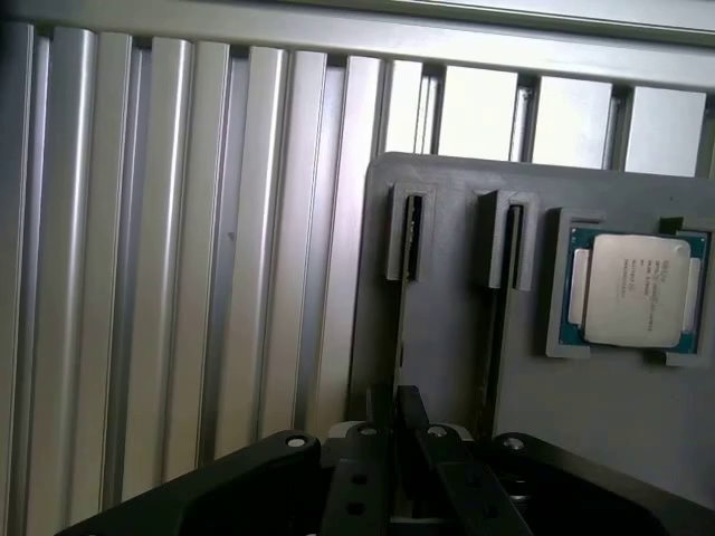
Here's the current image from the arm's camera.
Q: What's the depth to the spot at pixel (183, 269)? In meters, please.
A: About 0.184 m
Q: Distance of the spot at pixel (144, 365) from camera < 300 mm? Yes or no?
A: Yes
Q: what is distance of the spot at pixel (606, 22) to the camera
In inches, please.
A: About 7.0 in
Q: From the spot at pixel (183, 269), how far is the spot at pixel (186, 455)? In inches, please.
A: About 3.1 in
